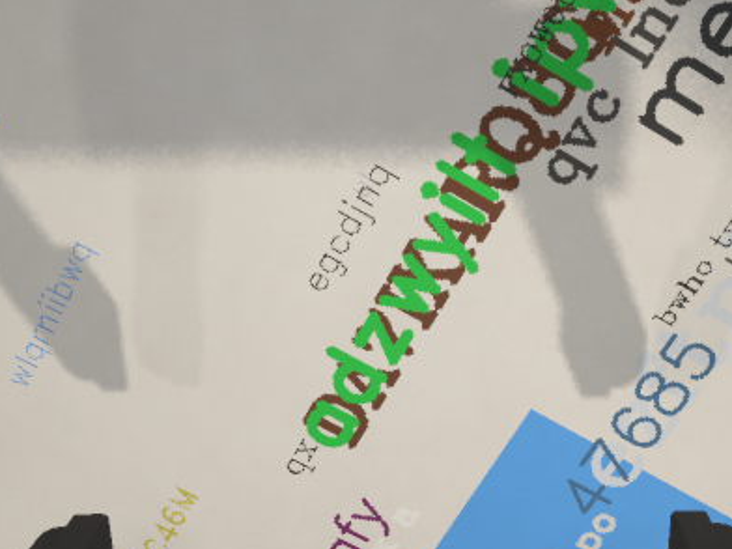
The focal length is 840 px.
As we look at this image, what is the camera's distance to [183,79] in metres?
0.168

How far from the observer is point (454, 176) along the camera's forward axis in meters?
0.168

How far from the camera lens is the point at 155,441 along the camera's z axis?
19.4cm

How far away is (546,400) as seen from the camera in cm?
18.0

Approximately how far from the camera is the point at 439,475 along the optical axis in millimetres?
189

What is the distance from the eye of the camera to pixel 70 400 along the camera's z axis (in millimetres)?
193

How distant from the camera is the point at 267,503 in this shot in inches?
7.71

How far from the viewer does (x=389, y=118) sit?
0.165 m

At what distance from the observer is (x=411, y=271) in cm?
17.5
